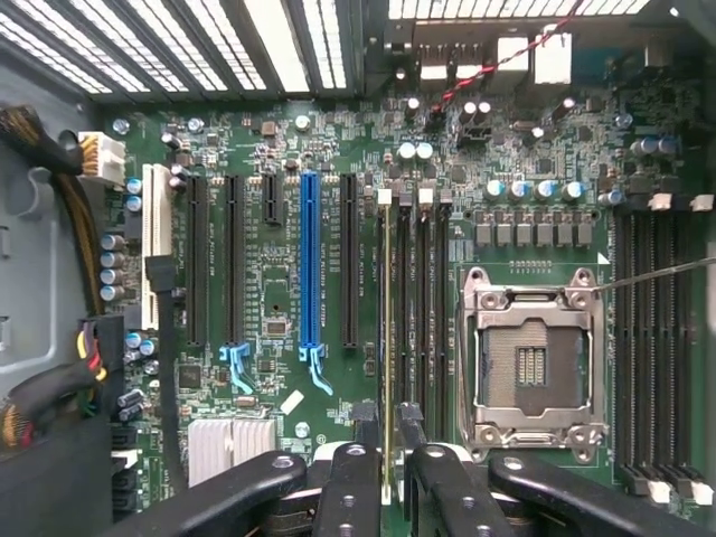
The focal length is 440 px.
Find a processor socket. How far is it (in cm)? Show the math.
Location: (533, 340)
Edge pixels: (534, 285), (534, 448)
Apparent span = 448 - 285 = 163 px
Real span ~ 8.4 cm
Depth = focal length * real span / apparent span = 440 * 8.4 / 163 = 22.7 cm
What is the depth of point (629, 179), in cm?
22.8
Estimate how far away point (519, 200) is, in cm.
23.2
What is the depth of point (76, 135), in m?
0.229
